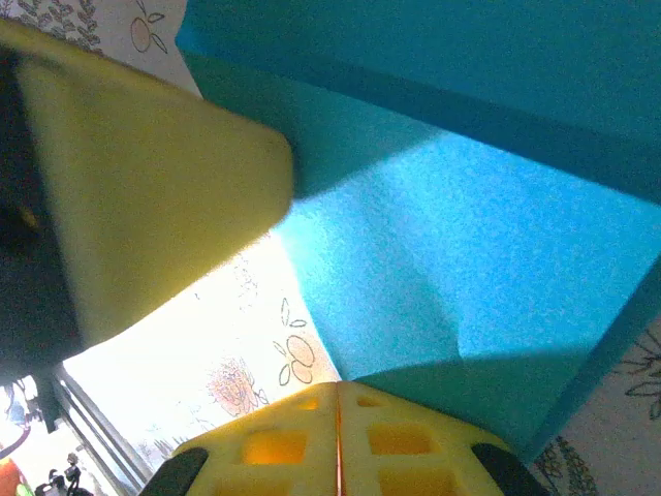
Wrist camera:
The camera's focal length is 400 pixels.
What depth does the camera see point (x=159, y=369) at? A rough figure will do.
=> Somewhere near 16 cm.
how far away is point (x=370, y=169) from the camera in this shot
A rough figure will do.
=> Maybe 7 cm.
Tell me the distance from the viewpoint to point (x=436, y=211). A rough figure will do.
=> Close to 6 cm.
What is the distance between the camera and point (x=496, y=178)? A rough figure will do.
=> About 5 cm.
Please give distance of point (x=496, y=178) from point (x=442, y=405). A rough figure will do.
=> ~4 cm
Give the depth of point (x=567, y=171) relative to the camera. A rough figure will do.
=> Somewhere near 5 cm.
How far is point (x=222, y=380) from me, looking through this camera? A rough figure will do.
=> That's 13 cm.
